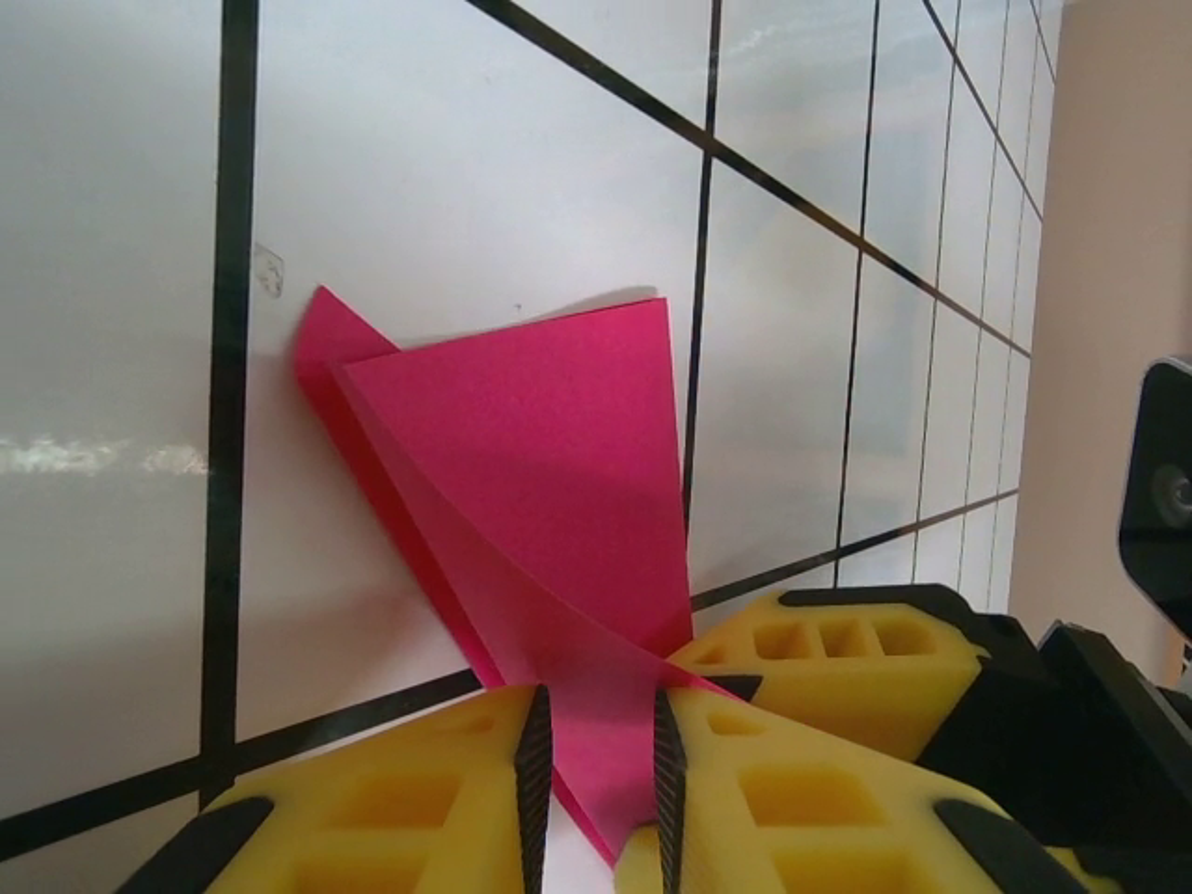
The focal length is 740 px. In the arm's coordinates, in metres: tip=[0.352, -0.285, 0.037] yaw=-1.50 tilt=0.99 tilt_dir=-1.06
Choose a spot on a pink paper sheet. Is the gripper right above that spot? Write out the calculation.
Pink paper sheet: pixel (511, 455)
Spot straight below the gripper: (552, 702)
Error right in the image: about 0.011 m (measured in the arm's xy plane; from this camera angle, the point appears left of the landing spot)
Error up in the image: about 0.031 m
Image right, in the arm's axes = (cos(yaw), sin(yaw)) = (cos(-1.50), sin(-1.50)) = (0.071, -0.997)
Image up, in the arm's axes = (-sin(yaw), cos(yaw)) = (0.997, 0.071)
Move = error right * image right + error up * image up = 0.011 * (0.071, -0.997) + 0.031 * (0.997, 0.071) = (0.032, -0.009) m
Target = tip + move = (0.352, -0.285) + (0.032, -0.009) = (0.384, -0.294) m
Length of the move = sqrt(0.032^2 + (-0.009)^2) = 0.033 m
Lined up (within 0.02 m)? 0.033 >= 0.02, so no
